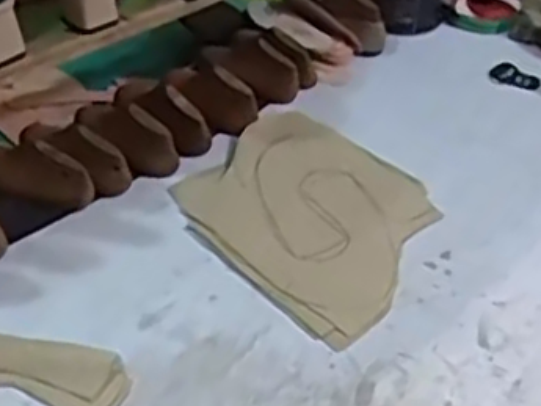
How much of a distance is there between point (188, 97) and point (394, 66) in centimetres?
29.6

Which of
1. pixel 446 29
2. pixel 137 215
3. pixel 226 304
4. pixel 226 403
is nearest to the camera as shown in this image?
pixel 226 403

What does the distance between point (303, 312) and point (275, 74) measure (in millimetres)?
349

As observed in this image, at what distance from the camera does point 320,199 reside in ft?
2.982

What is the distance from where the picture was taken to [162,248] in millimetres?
862

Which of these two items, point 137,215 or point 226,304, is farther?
point 137,215

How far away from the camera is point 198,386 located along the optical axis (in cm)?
74.8

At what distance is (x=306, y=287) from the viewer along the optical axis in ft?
2.700

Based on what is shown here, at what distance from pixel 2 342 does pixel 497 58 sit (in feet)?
2.255

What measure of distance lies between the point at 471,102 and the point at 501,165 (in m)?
0.132

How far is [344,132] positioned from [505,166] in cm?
17.9

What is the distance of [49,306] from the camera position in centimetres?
80.2

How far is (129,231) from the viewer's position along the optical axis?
2.893ft

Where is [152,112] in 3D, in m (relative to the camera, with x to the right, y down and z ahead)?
(-0.120, -0.093, 0.948)

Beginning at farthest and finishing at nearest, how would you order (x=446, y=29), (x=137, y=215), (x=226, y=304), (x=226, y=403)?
(x=446, y=29)
(x=137, y=215)
(x=226, y=304)
(x=226, y=403)

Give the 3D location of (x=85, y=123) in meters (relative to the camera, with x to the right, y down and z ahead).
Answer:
(-0.187, -0.081, 0.941)

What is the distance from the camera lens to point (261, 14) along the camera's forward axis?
1155 millimetres

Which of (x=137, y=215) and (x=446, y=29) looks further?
(x=446, y=29)

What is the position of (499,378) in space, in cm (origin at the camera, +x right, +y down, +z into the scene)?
(19.2, 14.7, 75.8)

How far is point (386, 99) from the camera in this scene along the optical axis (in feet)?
3.503

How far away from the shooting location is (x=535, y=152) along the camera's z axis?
0.984m

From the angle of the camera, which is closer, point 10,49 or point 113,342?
point 113,342

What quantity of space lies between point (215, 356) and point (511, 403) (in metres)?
0.248
